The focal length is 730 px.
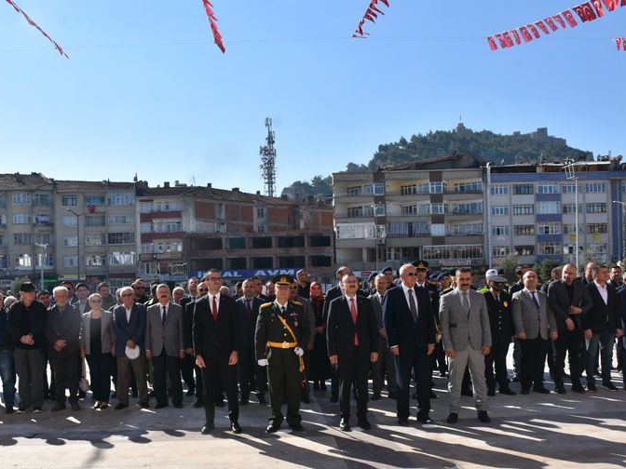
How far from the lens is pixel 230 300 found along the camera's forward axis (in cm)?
905

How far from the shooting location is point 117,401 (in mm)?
11216

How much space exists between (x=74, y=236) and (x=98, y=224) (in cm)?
246

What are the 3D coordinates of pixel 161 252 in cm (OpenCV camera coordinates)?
(-1412, 170, 6765)

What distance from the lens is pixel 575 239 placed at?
63851 millimetres

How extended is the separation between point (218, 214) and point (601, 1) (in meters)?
65.2

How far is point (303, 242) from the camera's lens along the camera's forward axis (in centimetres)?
6833

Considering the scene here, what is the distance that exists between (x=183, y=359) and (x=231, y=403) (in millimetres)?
2979

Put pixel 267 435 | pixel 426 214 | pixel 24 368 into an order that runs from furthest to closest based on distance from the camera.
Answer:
pixel 426 214
pixel 24 368
pixel 267 435

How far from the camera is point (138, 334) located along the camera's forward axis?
10.7 meters

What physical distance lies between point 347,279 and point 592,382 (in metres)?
4.59

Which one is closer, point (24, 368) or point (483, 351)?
point (483, 351)

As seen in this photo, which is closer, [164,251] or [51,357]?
[51,357]

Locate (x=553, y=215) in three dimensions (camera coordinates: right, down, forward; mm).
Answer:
(20863, -1655, 64131)

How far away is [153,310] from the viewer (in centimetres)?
1084

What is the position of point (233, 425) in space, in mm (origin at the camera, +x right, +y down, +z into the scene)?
(-953, 2291, 8705)

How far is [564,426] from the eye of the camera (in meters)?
8.50

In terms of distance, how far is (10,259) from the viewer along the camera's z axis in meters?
68.1

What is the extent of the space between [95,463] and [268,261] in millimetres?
60712

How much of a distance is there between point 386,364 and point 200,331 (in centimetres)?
355

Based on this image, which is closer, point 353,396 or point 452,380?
point 452,380

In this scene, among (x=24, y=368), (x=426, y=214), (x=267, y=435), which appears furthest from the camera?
(x=426, y=214)

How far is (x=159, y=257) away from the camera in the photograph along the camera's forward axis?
6752 centimetres
